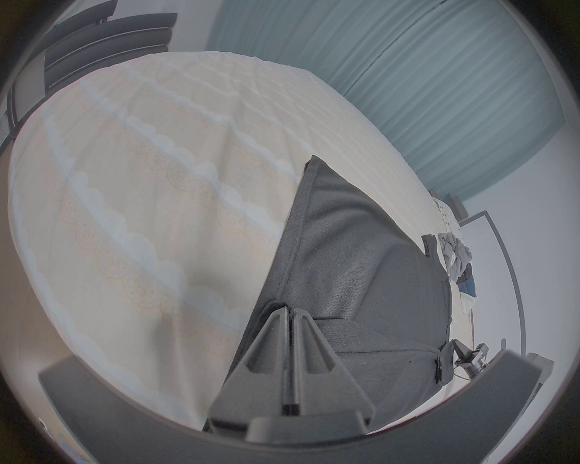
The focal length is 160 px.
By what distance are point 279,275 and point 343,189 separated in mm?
148

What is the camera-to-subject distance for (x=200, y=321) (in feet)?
0.26

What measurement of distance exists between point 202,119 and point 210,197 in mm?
110

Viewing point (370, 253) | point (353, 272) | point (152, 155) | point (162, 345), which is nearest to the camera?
point (162, 345)

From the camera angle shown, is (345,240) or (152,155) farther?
(345,240)

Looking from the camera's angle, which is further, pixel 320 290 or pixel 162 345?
pixel 320 290

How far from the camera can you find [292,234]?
137mm

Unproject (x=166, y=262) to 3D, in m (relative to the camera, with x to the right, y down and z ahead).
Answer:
(-0.076, 0.019, 0.082)

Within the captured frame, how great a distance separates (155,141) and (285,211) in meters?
0.14

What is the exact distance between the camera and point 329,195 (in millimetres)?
184

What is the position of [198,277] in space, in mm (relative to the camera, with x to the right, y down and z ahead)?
(-58, 29, 89)

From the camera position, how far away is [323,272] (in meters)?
0.14

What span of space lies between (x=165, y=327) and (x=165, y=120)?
0.612ft

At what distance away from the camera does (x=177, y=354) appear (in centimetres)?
6.5

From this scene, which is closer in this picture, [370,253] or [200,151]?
[200,151]

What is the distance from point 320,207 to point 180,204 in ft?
0.44

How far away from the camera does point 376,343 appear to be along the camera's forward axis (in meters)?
0.12

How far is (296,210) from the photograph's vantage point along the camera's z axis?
0.15 meters

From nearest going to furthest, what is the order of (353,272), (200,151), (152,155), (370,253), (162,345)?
(162,345) → (152,155) → (200,151) → (353,272) → (370,253)

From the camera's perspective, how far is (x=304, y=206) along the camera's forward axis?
0.510 feet

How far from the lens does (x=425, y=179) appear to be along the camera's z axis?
1.25m

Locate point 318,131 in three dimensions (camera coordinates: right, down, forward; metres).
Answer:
(0.056, -0.193, 0.270)
